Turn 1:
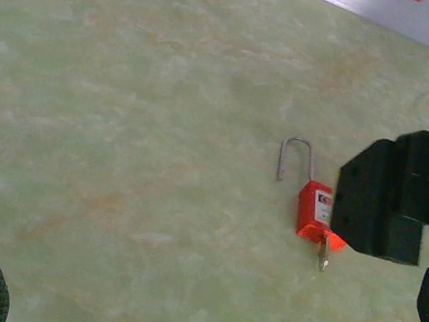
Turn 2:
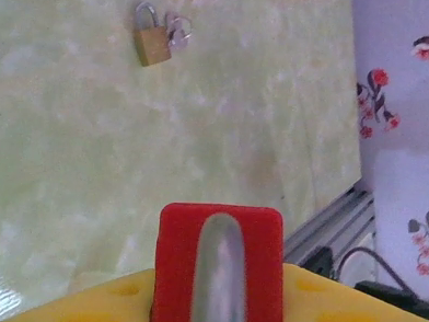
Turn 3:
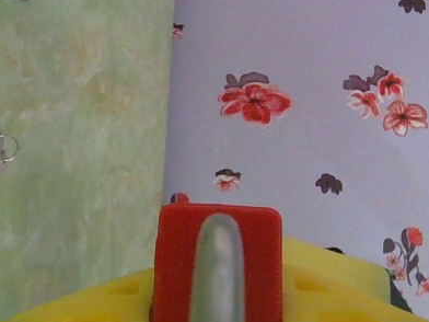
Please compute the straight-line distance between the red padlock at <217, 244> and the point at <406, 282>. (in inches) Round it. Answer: 28
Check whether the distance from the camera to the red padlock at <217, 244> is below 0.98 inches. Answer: no
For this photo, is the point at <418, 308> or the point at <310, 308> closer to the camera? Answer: point at <310, 308>
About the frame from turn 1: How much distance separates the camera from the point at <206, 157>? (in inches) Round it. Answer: 14
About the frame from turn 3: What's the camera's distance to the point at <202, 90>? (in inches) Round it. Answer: 29
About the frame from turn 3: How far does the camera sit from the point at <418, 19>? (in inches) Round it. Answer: 27
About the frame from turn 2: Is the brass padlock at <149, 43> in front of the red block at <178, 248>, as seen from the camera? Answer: no
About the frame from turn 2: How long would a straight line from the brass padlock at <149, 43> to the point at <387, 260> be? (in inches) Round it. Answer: 25
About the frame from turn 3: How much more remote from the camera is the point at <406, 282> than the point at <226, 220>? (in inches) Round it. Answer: 25
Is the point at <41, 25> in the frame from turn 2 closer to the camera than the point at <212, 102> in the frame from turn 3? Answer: yes
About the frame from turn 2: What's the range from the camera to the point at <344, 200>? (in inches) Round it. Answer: 27
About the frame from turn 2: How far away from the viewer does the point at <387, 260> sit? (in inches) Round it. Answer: 30
